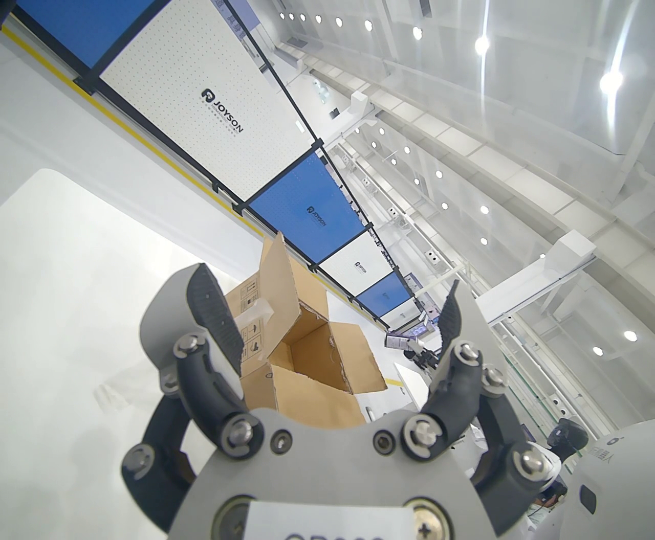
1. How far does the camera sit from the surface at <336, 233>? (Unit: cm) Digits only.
347.3
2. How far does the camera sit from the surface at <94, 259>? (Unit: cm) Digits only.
40.8
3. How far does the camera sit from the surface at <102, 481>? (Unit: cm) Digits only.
25.3
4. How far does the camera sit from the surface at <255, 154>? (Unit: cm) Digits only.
232.9
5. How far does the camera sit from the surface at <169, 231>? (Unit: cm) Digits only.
152.6
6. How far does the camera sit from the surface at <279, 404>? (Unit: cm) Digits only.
35.7
